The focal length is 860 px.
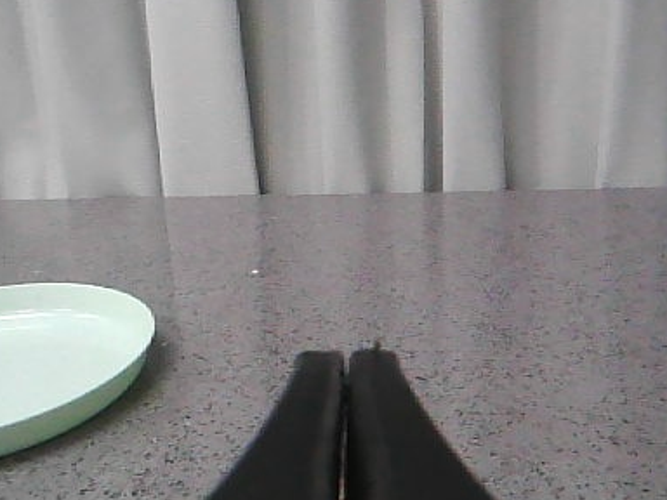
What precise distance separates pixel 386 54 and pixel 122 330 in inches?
16.11

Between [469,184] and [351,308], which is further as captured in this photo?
[469,184]

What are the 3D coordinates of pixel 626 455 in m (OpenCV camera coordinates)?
(0.126, 0.088, 0.379)

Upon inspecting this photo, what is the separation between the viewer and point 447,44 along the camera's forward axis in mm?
778

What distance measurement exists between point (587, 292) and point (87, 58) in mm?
504

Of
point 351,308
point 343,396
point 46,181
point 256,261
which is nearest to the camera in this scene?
point 343,396

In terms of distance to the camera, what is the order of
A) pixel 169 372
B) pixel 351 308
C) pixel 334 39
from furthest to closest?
pixel 334 39 → pixel 351 308 → pixel 169 372

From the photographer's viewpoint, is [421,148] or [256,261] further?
[421,148]

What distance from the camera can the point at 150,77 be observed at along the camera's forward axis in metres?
0.82

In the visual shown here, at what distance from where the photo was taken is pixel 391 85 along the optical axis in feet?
2.63

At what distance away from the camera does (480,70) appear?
0.78 metres

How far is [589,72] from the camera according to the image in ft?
2.61

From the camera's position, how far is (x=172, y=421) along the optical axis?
0.42m

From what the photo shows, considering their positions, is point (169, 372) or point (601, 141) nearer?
point (169, 372)

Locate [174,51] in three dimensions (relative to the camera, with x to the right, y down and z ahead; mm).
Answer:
(-145, -183, 789)

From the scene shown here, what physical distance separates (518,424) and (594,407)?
4.2cm

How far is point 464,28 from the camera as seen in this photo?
0.77 m

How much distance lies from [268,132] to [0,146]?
10.36 inches

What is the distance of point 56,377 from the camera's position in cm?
46.0

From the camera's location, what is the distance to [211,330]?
0.52 metres

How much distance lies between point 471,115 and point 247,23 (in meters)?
0.22

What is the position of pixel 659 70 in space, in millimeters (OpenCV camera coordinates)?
(298, -165, 784)

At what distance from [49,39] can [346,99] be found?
0.28 meters
